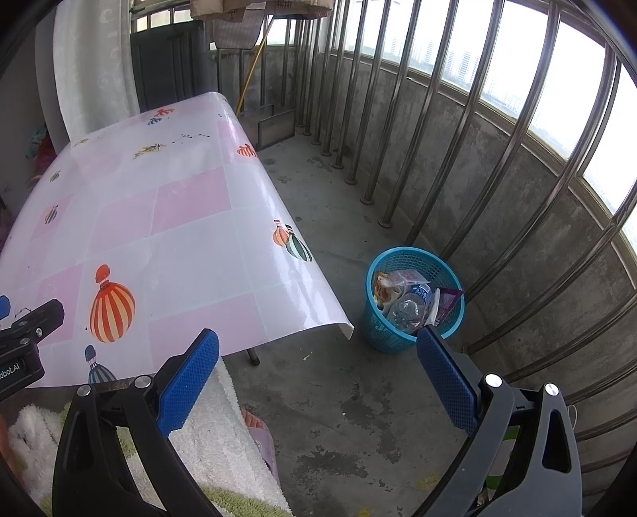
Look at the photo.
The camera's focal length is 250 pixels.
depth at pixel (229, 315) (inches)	7.1
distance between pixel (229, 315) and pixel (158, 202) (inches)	7.5
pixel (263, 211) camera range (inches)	10.1
